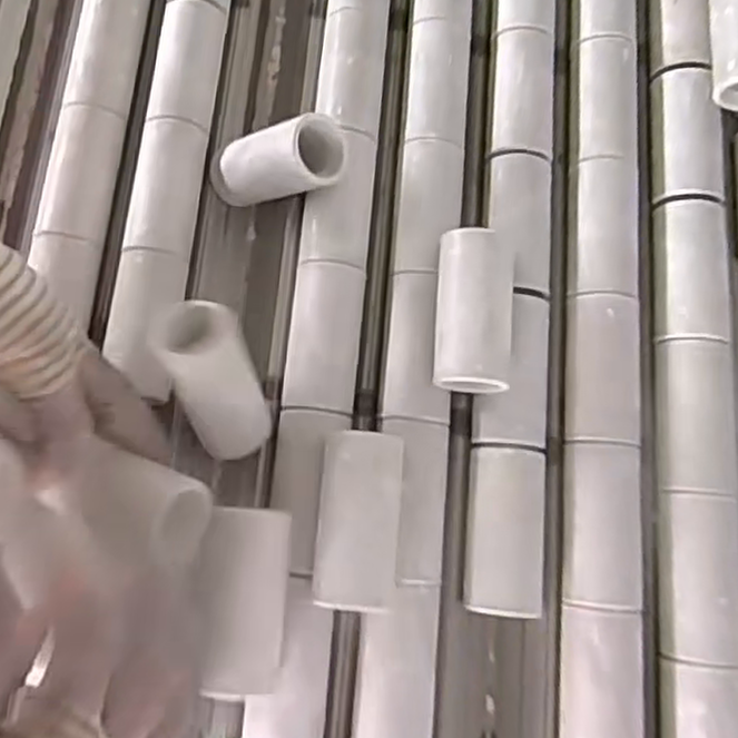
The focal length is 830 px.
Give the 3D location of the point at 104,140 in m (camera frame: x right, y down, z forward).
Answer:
(-0.158, -0.136, 0.480)

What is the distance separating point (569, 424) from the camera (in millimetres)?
465

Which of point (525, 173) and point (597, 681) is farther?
point (525, 173)

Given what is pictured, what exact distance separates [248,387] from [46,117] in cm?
23.5

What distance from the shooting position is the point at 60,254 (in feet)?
1.524

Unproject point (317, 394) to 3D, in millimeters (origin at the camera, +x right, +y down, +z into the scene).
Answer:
(-28, 12, 453)

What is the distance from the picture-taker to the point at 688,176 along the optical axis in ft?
1.593

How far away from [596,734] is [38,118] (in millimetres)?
472

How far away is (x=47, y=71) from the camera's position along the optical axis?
1.698ft

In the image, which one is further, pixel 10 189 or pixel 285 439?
pixel 10 189

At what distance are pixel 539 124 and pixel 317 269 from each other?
161mm

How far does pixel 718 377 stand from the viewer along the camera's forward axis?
46.2 centimetres

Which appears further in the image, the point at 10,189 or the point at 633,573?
the point at 10,189

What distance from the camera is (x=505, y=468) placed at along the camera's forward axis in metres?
0.454

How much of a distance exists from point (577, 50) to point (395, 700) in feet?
1.279

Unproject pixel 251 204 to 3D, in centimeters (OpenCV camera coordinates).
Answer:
(-7.2, -10.1, 49.7)

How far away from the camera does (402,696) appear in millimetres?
431

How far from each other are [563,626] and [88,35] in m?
0.429

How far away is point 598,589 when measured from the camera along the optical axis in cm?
44.5

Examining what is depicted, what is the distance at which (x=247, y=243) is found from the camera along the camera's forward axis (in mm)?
516

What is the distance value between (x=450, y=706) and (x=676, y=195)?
30.9cm
